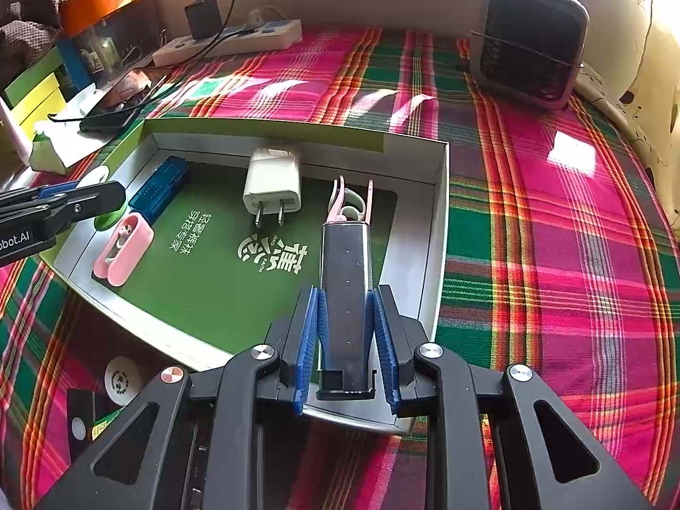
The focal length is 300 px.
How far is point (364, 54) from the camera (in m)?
0.33
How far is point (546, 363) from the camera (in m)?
0.11
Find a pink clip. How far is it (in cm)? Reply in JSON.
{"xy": [130, 241], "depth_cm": 14.9}
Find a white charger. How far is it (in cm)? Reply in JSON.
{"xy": [272, 186], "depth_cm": 16.4}
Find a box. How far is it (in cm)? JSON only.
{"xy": [407, 169], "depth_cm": 18.1}
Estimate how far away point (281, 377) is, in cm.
7.1
